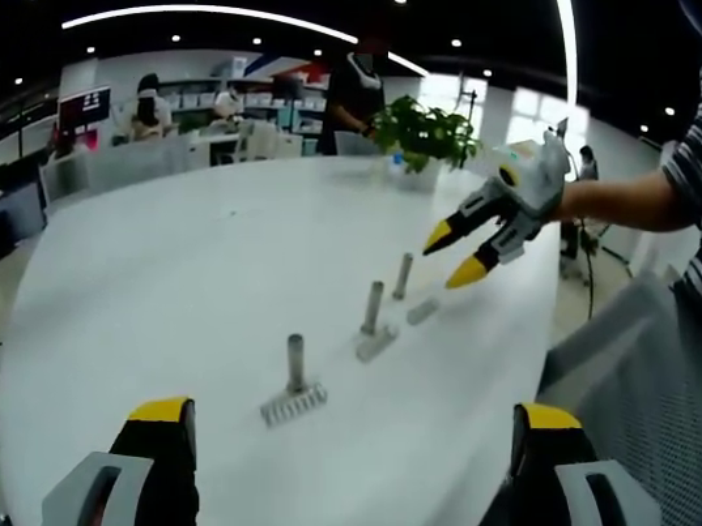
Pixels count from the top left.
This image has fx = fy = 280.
Of point (152,242) and point (451,343), the camera is closer to point (451,343).
Of point (318,222) and point (496,377), the camera is closer to point (496,377).
Of point (340,394) and point (267,81), the camera is closer to point (340,394).
The depth of point (520,353) is 0.260 metres.
The distance from point (520,353) to point (152,242) is 0.577 metres.
The Euclidean distance from point (318,222) to point (451,343) measures 0.349 metres.
